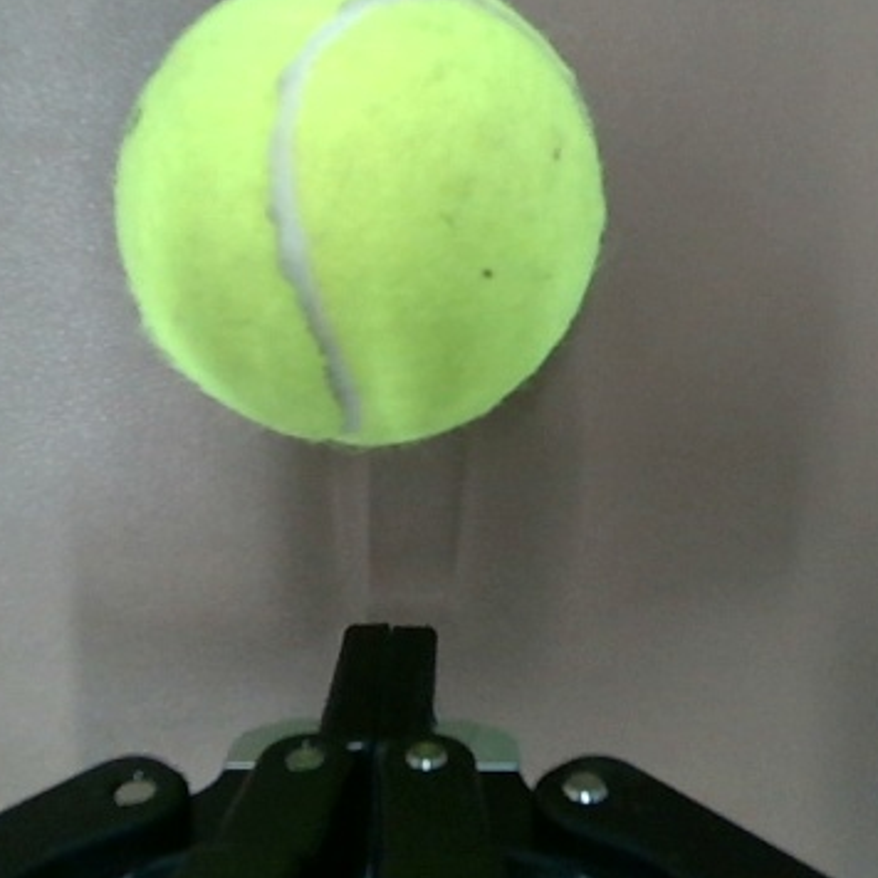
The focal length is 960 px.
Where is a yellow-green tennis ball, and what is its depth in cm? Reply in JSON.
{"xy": [359, 201], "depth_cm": 11.2}
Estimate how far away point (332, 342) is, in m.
0.12
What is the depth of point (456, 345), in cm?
12.1
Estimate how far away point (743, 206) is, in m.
0.17
